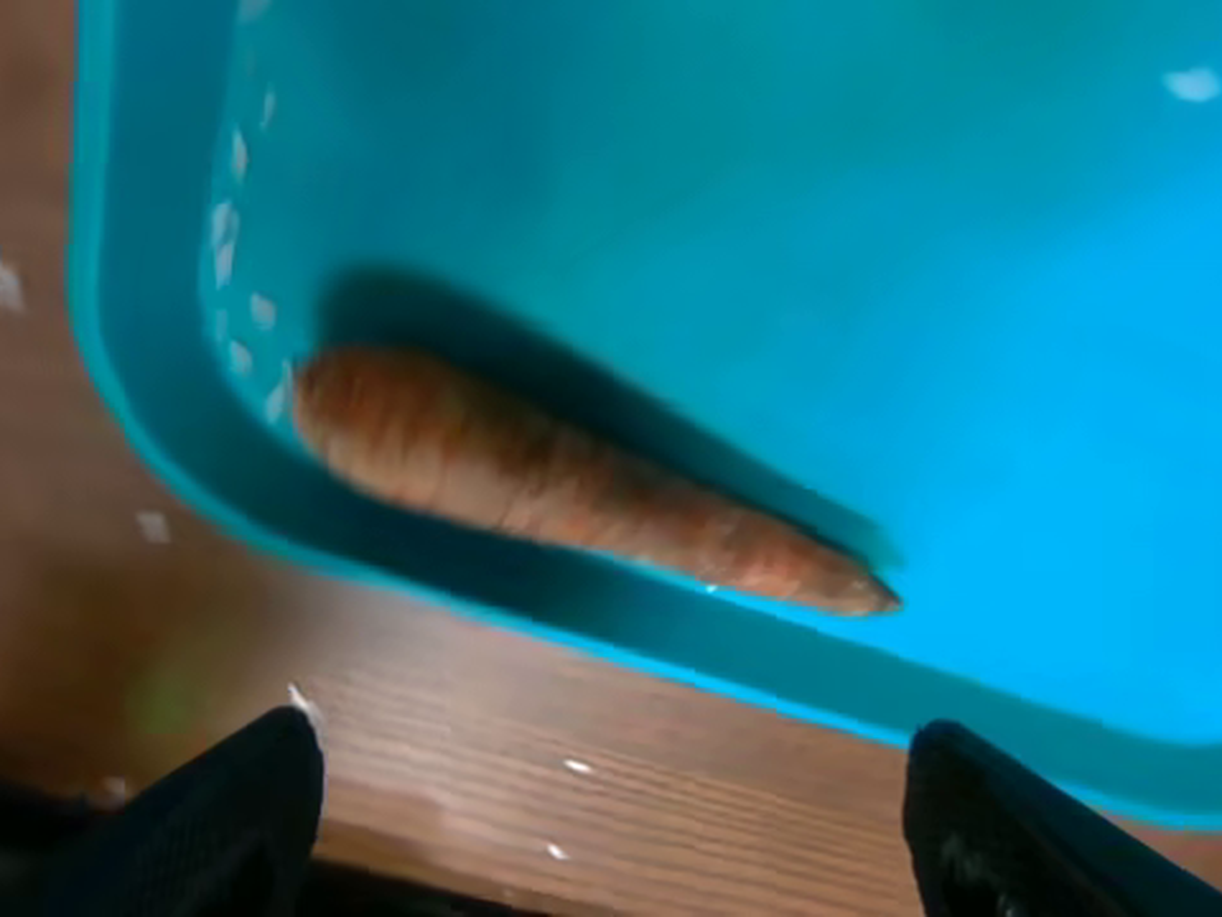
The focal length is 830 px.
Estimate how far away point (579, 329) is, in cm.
15.3
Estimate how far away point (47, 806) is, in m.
0.240
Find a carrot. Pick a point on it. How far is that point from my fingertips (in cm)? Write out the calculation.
Where the fingertips would meet: pixel (607, 754), depth ~ 9.5 cm
Carrot: pixel (561, 480), depth ~ 14.4 cm
Forward = object depth - fingertip depth = 14.4 - 9.5 = 4.9 cm
Right of the fingertips ~ -0.9 cm
Down from the fingertips ~ -3.0 cm
Total distance = sqrt(forward**2 + right**2 + down**2) = sqrt(4.9**2 + (-0.9)**2 + (-3.0)**2) = 5.8 cm
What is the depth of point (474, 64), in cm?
12.9
